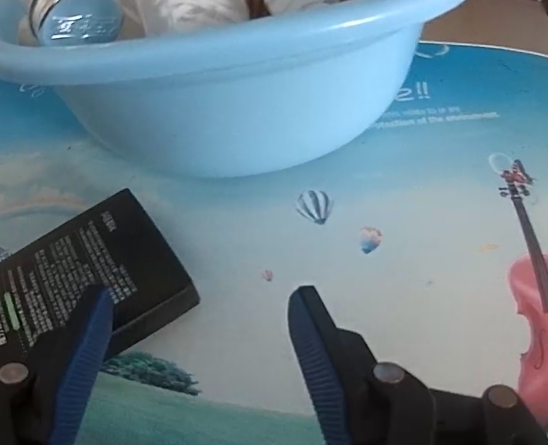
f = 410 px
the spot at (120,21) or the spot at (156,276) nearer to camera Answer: spot at (120,21)
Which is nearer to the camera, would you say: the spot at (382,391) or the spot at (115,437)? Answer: spot at (382,391)
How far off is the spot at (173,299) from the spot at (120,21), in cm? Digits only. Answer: 9.4
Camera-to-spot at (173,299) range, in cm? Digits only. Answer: 13.2
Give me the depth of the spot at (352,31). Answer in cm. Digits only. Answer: 9.2
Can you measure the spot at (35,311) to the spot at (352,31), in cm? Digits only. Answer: 13.3
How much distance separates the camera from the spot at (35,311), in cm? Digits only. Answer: 12.3
